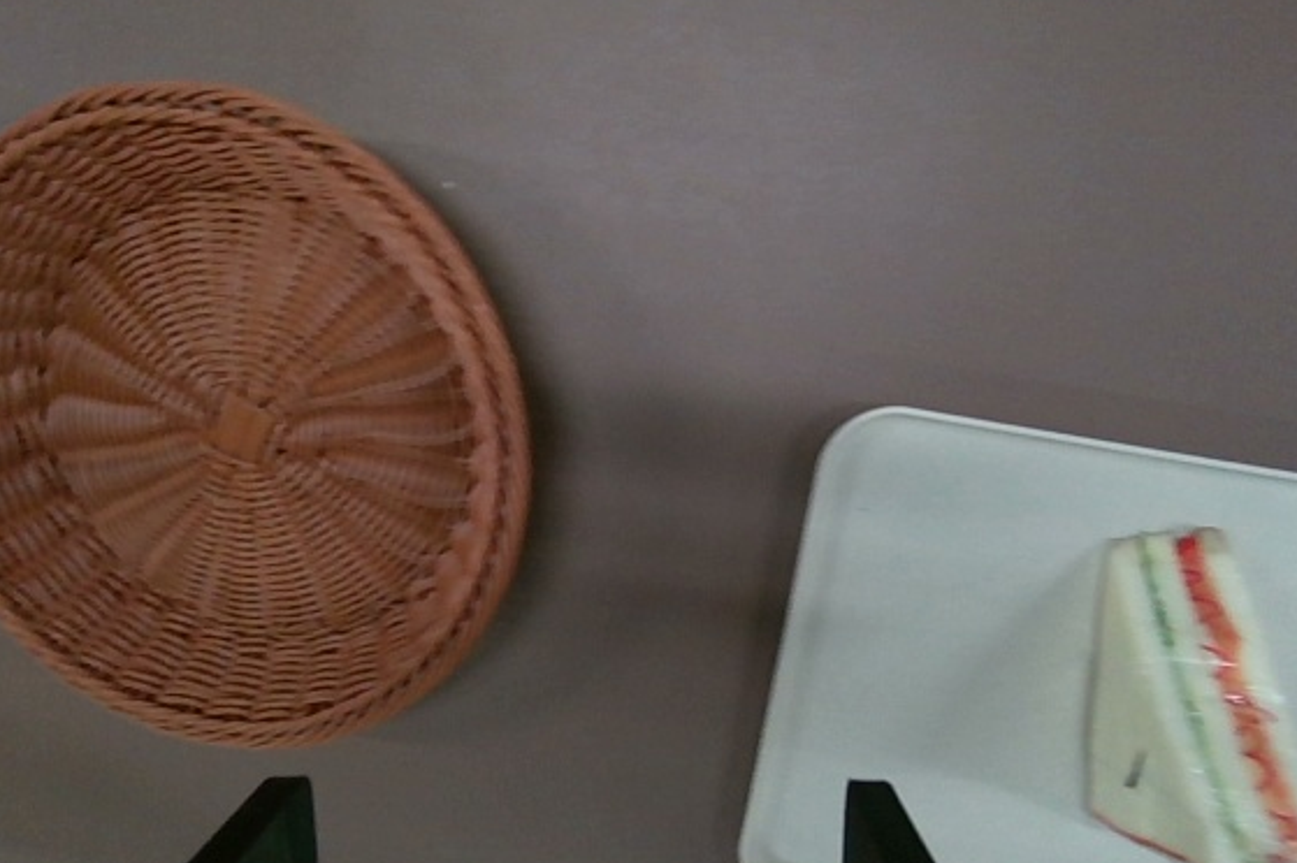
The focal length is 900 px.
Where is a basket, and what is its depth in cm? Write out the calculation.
Location: (221, 437)
Edges: (209, 87), (225, 744)
Apparent span = sqrt((225 - 209)^2 + (744 - 87)^2) = 657 px
Physical span ≈ 29.0 cm
Distance from the camera = focal length * physical span / apparent span = 900 * 29.0 / 657 = 39.7 cm
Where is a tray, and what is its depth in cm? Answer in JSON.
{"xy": [933, 664], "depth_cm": 43.3}
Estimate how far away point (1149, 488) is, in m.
0.401
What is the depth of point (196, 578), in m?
0.454
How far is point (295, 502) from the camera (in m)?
0.437
